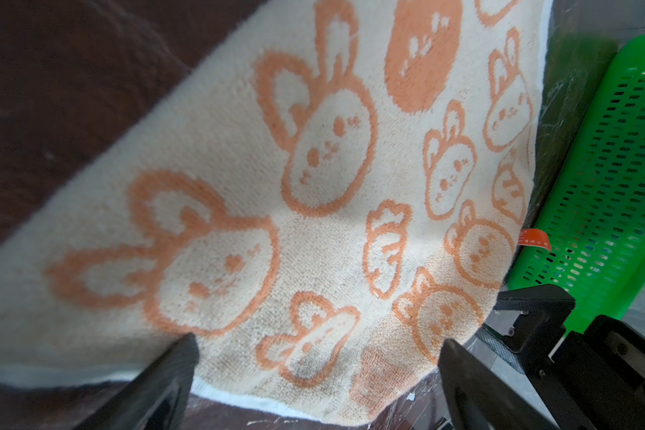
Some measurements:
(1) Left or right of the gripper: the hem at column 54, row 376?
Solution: left
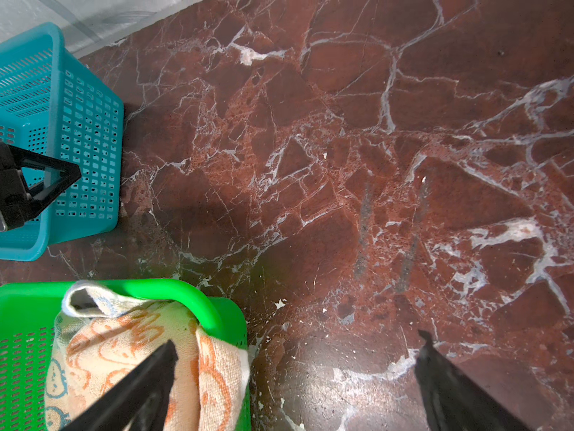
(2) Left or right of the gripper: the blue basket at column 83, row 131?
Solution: left
